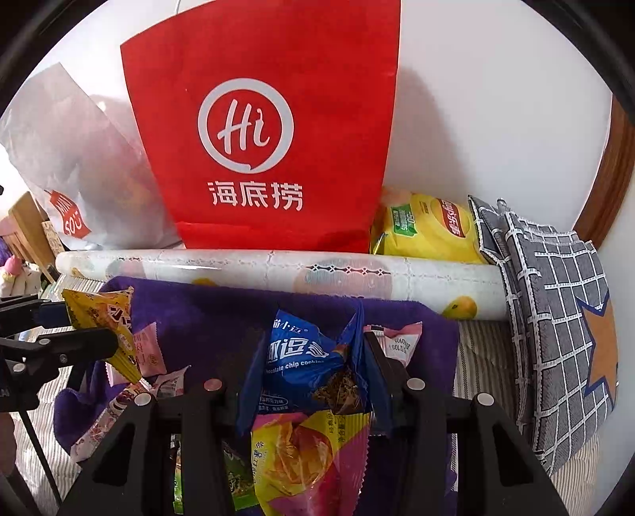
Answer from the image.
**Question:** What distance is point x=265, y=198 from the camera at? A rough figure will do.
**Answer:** It's roughly 21 cm from the lens.

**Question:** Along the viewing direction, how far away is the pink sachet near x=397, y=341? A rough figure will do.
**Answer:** I'd say 15 cm.

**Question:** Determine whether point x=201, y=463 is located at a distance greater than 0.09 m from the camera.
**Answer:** no

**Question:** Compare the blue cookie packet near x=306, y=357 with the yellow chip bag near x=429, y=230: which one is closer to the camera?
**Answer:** The blue cookie packet is nearer the lens.

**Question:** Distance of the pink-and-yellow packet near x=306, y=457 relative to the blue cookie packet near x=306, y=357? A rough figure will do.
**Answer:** Best guess: 6 cm.

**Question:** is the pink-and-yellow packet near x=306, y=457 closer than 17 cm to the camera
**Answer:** yes

